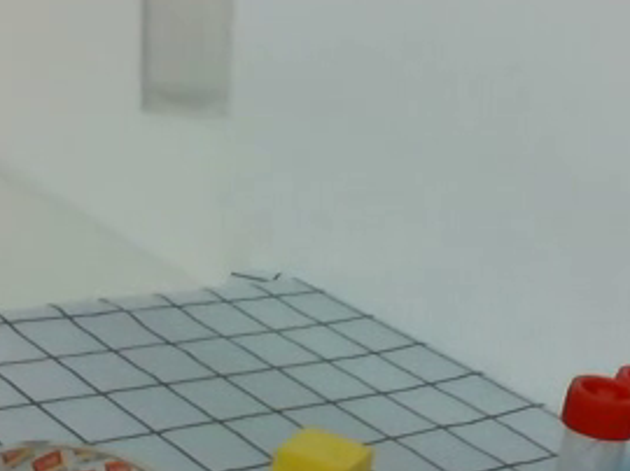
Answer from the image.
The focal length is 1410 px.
how far away is the spot at pixel (110, 103) from the camera in this shot
I need it in m. Round it.
Answer:
1.10 m
how far away is the spot at pixel (85, 458) from the camera in this shot
I need it in m. Round it.
Answer:
0.62 m
how far away is the spot at pixel (507, 248) from the camera in this shot
I need it in m. Round it.
Answer:
0.84 m
how far away is the spot at pixel (171, 276) from the camera in this shot
I need it in m. Round it.
Answer:
1.03 m
